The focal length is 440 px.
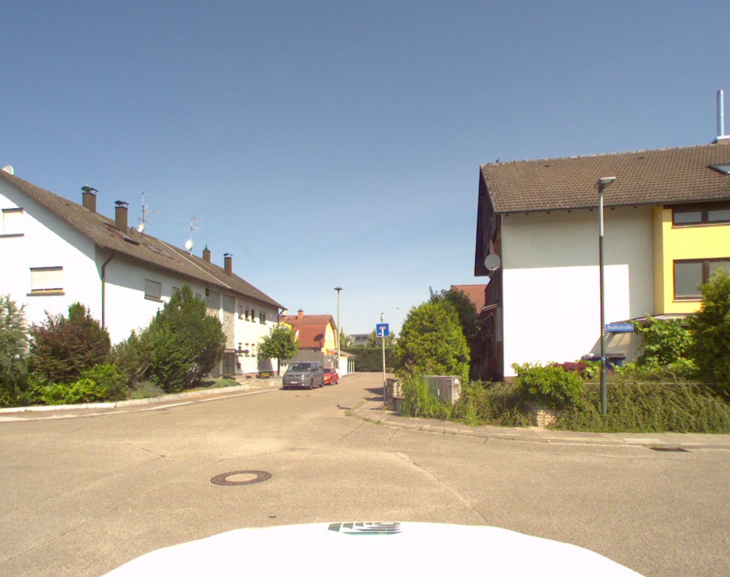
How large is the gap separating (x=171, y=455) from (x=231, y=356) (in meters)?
25.8

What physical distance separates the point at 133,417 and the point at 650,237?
1838 cm

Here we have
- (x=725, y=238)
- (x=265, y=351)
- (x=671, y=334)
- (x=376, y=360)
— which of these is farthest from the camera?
(x=376, y=360)

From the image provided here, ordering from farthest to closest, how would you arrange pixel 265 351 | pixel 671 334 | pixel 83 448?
pixel 265 351 → pixel 671 334 → pixel 83 448

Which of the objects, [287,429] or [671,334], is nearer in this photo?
[287,429]

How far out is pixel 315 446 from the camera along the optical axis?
789cm

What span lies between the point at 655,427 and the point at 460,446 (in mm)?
4365

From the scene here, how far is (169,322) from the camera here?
20846mm

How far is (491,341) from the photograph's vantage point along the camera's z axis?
1922 centimetres

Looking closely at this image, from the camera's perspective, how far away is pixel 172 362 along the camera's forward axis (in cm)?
1920

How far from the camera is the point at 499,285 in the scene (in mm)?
17345

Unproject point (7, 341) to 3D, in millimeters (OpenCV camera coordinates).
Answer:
(-11875, 1750, 14419)

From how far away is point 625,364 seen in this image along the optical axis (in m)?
12.9

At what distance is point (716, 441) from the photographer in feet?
25.8

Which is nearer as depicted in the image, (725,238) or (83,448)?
(83,448)

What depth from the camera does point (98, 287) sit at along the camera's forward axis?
19.3 metres

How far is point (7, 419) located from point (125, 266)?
10.2m

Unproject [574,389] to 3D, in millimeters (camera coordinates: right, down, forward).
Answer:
(4491, 2170, 9378)

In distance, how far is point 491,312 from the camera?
18279 millimetres

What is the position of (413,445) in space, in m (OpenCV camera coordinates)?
(0.88, 2.84, 7.80)

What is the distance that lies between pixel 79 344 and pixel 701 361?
61.7ft

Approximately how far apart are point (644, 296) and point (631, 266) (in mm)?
1126

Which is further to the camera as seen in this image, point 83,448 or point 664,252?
point 664,252
